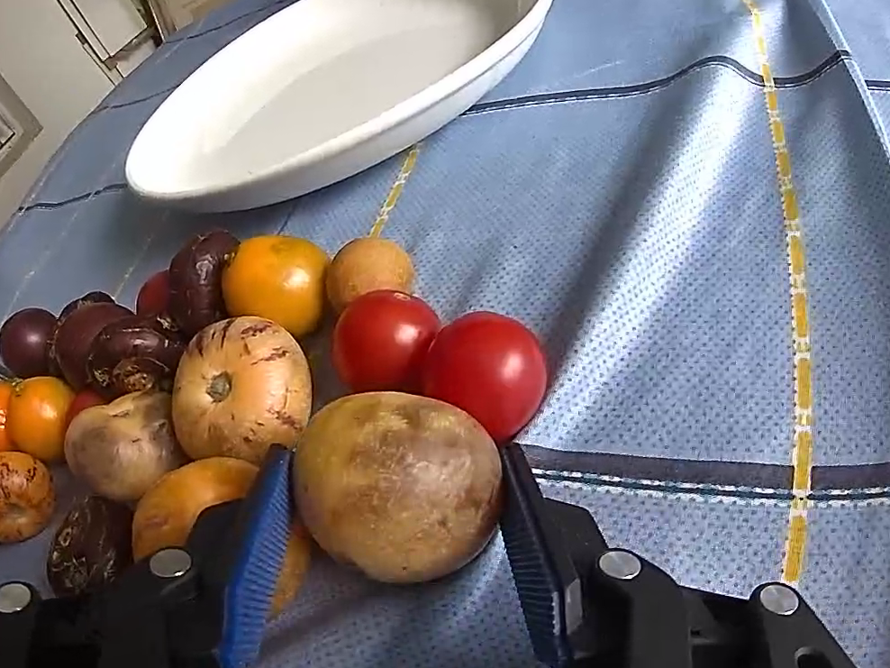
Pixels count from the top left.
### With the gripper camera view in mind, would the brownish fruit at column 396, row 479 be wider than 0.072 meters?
No.

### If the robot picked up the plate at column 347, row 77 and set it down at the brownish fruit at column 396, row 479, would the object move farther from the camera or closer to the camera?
closer

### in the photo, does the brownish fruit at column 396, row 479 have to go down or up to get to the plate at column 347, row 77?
up

